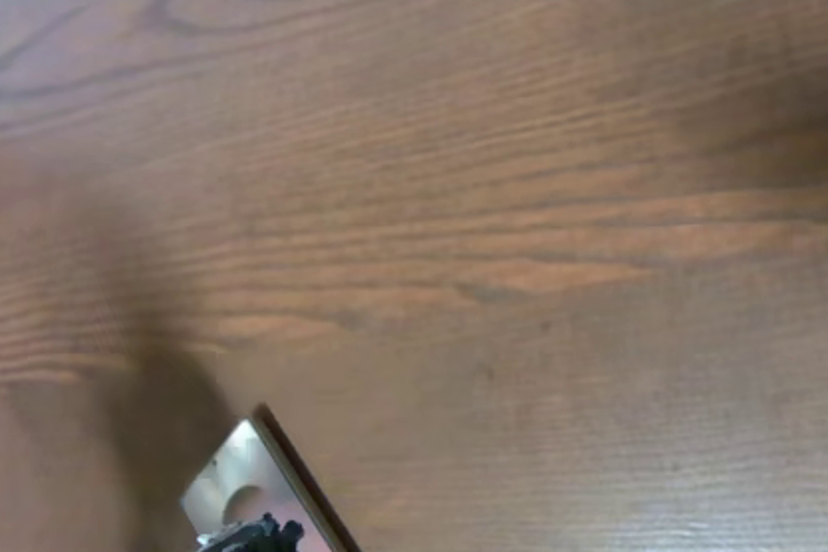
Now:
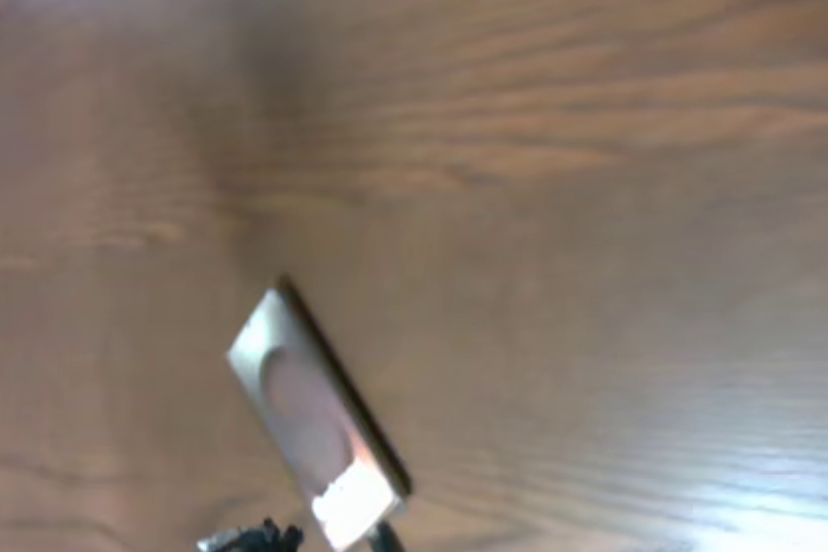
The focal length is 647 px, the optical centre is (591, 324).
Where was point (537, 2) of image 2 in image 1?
[556, 130]
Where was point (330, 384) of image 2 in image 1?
[313, 524]
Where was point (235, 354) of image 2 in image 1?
[191, 495]
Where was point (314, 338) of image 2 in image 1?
[294, 472]
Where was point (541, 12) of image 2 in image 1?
[560, 139]
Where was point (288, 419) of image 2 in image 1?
out of view
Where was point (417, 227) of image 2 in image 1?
[425, 346]
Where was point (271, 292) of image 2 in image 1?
[244, 423]
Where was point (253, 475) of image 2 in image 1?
out of view
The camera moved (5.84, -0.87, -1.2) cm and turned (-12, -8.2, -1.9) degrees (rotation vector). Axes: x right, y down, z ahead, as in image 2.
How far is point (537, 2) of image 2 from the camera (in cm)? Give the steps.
Match in image 1: (556, 130)
Lens distortion: small
Corrected for the turn = (556, 130) rotated by (12, 8.2, 1.9) degrees = (660, -31)
Parallax in x = 660 - 537 = 123 px
Pixels from centre = 660 - 591 = 69 px
Depth = (focal length × move right - pixels from centre × move ahead) / parallax = (647 × 5.84 - 69 × (-1.2)) / 123 = (3778.48 - (-82.8)) / 123 = 3861.28 / 123 = 31.4 cm
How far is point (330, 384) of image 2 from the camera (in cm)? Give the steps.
Match in image 1: (313, 524)
Lens distortion: small
Corrected for the turn = (313, 524) rotated by (12, 8.2, 1.9) degrees = (422, 370)
Parallax in x = 422 - 330 = 92 px
Pixels from centre = 422 - 591 = -169 px
Depth = (focal length × move right - pixels from centre × move ahead) / parallax = (647 × 5.84 - (-169) × (-1.2)) / 92 = (3778.48 - 202.8) / 92 = 3575.68 / 92 = 38.9 cm
